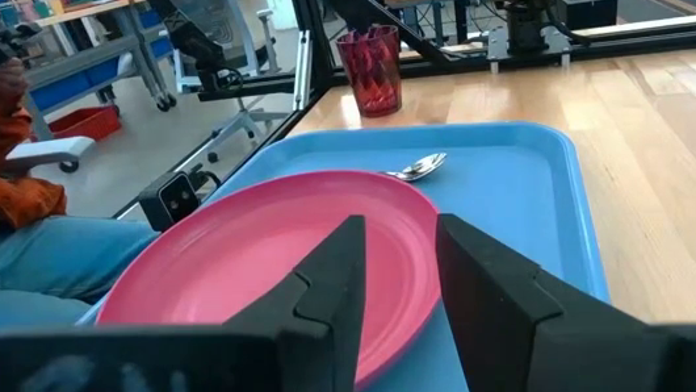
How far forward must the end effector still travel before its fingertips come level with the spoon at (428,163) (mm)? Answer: 310 mm along the approach axis.
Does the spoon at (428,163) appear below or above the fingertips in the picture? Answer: The spoon at (428,163) appears above the fingertips in the picture.
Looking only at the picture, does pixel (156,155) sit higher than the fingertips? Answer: Yes.
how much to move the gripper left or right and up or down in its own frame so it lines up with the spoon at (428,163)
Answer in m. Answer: Shift 0.051 m right and 0.101 m down.
